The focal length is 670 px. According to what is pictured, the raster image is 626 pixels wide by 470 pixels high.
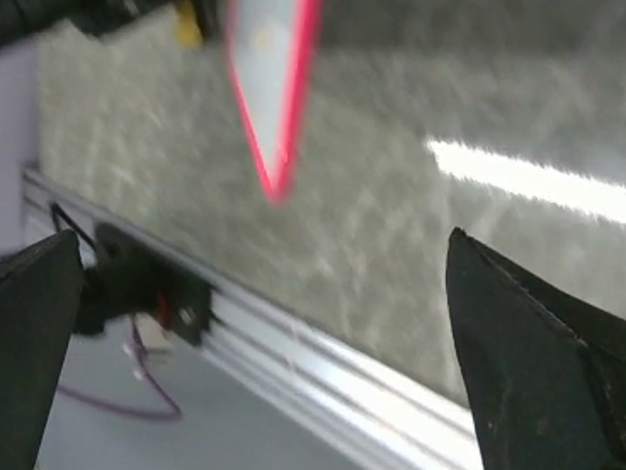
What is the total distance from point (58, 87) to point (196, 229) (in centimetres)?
28.9

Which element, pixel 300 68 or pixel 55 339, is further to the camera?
pixel 300 68

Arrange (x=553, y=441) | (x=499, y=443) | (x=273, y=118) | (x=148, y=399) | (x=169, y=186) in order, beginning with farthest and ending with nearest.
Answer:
(x=148, y=399), (x=169, y=186), (x=273, y=118), (x=499, y=443), (x=553, y=441)

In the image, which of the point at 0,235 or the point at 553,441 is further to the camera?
the point at 0,235

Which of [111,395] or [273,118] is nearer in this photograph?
[273,118]

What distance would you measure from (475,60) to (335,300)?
0.701 ft

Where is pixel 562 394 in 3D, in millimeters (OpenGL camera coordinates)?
(31, -20, -88)

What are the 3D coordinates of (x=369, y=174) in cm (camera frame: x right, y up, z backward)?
(3.9, 4.3, -46.9)

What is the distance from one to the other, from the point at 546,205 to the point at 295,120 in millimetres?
212

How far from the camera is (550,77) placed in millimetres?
367

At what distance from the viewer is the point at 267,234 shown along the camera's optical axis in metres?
0.56

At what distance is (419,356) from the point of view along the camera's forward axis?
1.560 feet

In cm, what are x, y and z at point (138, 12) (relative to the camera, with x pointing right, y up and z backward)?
(-12.8, 16.2, -47.1)

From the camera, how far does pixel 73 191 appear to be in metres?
0.79

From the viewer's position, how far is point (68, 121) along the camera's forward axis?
0.76 metres

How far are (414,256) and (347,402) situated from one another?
142 millimetres

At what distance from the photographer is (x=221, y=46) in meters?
0.55

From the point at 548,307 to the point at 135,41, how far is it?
1.994 ft

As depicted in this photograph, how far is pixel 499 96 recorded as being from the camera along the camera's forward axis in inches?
15.36

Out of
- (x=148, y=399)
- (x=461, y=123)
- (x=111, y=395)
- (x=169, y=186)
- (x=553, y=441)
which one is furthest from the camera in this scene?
(x=111, y=395)

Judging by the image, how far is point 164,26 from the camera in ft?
1.96

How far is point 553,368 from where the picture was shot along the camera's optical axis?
0.09m

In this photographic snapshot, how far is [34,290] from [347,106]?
0.37 meters
